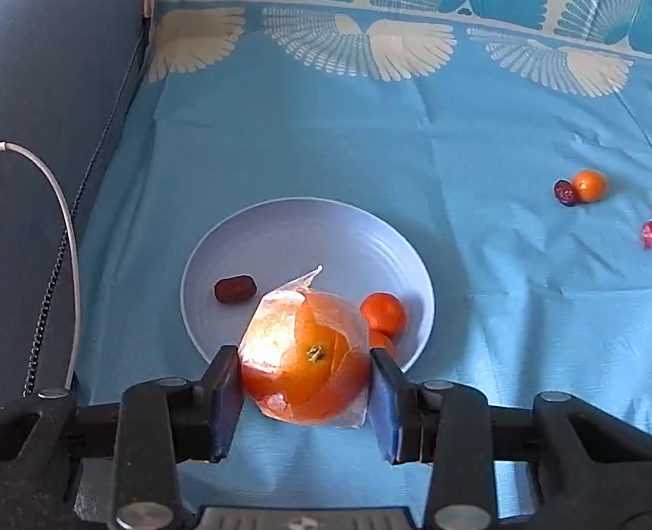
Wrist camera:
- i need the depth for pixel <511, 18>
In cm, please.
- 73.0 cm or so.
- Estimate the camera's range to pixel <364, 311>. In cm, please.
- I'd say 41.5 cm.
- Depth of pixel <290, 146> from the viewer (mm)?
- About 564 mm.
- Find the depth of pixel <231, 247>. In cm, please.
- Maybe 45.6 cm.
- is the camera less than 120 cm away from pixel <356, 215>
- yes
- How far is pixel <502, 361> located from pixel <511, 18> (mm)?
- approx 570 mm
